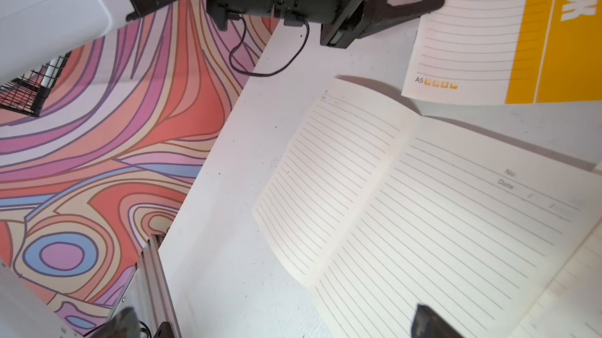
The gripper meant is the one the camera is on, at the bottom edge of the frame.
Query: In the wrist camera image, what side-to-side and up-down translation aligns the tool tip with the notebook near (527, 38)?
Result: right by 0.202 m and up by 0.070 m
Query: Left or right of the claw is the page near (350, 135)?
Result: right
Query: The notebook near (527, 38): how far in front of the fingers, along the direction the hand points?
Result: 0.187 m
Query: How much approach distance remains between the fingertips and the page near (350, 135)?
Result: 0.247 m
